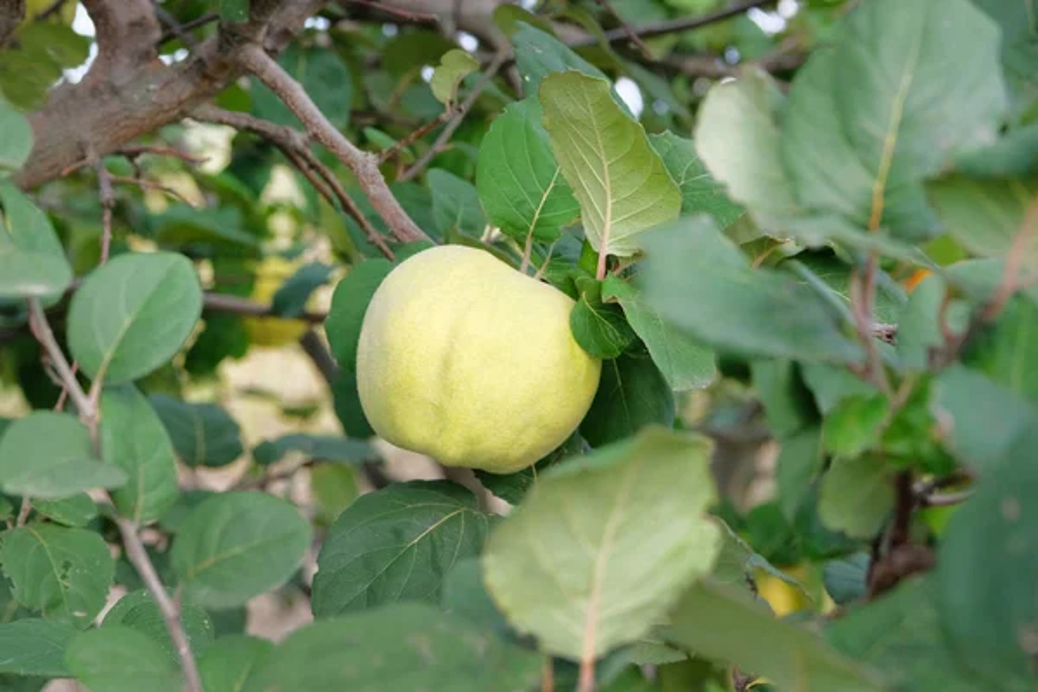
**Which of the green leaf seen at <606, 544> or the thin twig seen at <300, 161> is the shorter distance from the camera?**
green leaf

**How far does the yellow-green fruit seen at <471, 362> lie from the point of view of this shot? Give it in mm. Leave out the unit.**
538

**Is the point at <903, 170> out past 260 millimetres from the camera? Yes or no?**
yes

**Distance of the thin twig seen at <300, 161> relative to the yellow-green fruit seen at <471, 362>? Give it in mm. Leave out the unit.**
202

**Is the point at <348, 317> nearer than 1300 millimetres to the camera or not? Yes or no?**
yes

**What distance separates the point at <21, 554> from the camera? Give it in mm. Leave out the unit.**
551

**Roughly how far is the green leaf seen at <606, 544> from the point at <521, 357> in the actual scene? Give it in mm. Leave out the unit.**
160

